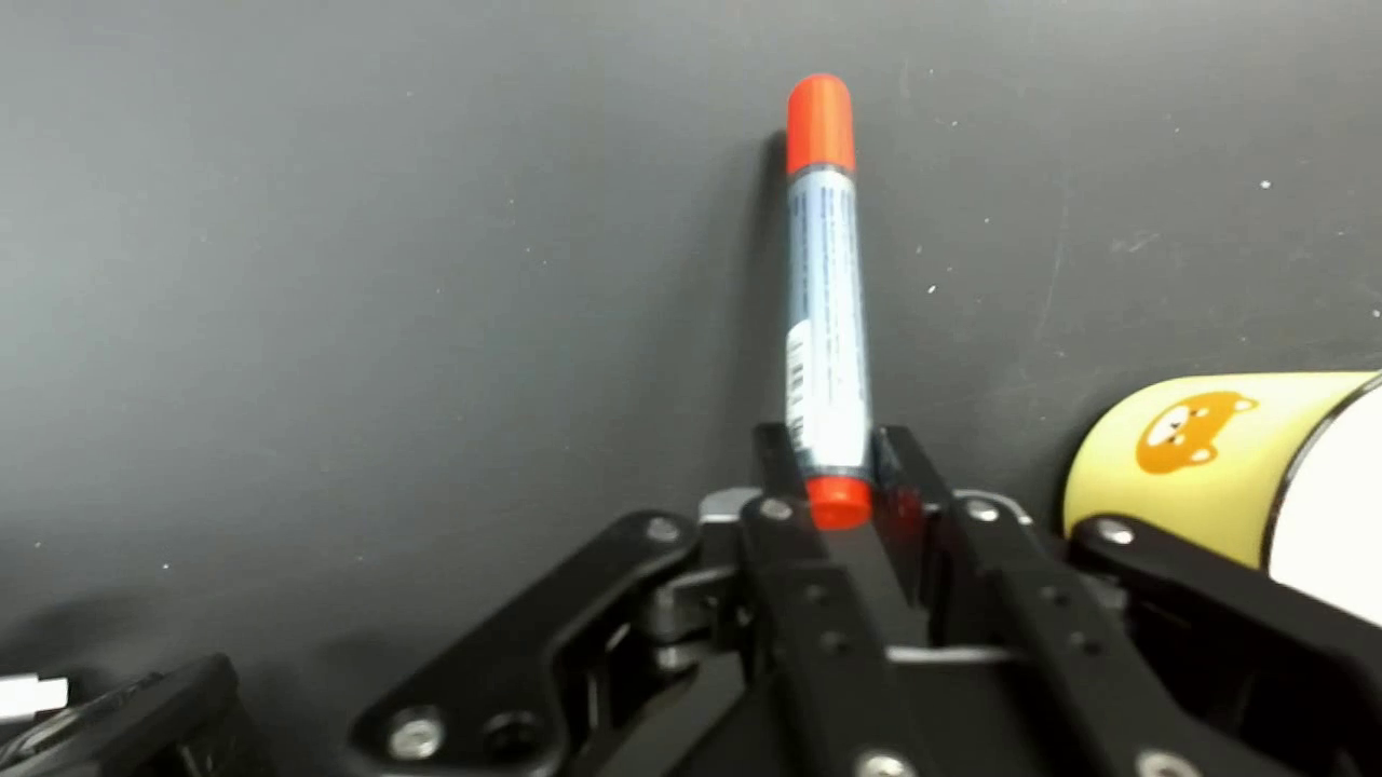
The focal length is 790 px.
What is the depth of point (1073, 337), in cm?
25.7
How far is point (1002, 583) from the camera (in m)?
0.100
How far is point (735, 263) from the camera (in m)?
0.243
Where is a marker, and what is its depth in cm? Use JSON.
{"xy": [827, 357], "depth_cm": 17.3}
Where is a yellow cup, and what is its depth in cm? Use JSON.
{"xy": [1192, 449], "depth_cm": 20.4}
